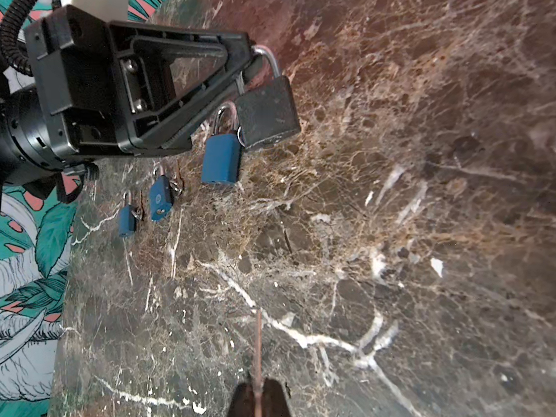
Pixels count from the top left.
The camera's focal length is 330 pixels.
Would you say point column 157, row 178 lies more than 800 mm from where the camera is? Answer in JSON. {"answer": false}
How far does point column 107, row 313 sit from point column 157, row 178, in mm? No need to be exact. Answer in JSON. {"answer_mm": 218}
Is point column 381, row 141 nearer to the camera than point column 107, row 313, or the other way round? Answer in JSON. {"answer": "point column 381, row 141"}
